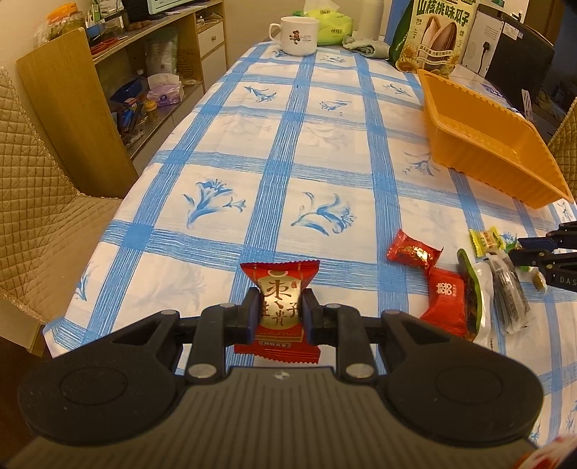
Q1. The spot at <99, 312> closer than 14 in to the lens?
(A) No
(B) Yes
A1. (B)

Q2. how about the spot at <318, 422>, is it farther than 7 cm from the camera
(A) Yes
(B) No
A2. (B)

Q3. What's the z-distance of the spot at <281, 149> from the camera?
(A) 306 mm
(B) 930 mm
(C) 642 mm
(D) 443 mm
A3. (A)

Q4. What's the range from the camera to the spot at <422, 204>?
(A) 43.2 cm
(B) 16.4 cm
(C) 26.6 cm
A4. (C)

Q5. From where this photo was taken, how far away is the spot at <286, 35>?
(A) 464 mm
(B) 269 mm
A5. (A)

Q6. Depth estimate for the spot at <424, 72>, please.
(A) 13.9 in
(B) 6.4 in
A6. (A)

